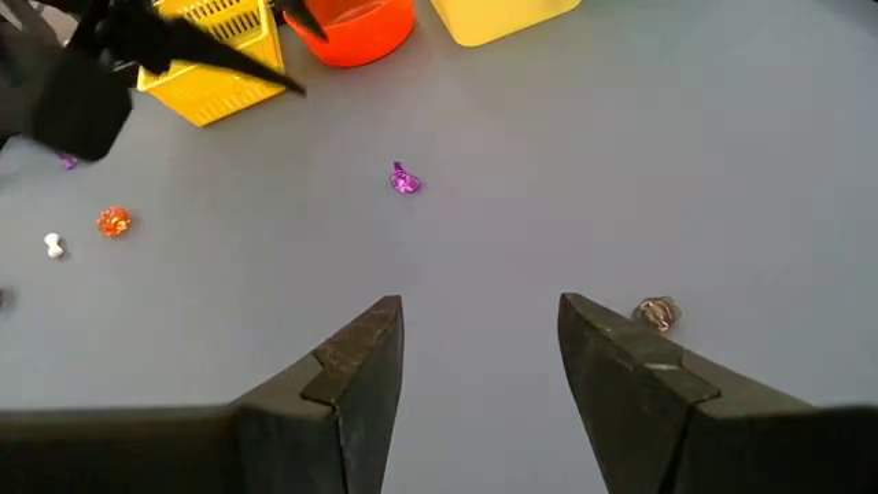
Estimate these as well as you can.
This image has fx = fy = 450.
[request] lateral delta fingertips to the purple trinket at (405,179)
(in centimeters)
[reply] left: 3 cm
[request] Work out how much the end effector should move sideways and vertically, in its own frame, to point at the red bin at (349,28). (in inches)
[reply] left: 3 in / up: 4 in
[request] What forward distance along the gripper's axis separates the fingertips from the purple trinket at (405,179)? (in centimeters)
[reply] 20 cm
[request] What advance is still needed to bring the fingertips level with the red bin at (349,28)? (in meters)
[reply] 0.30 m
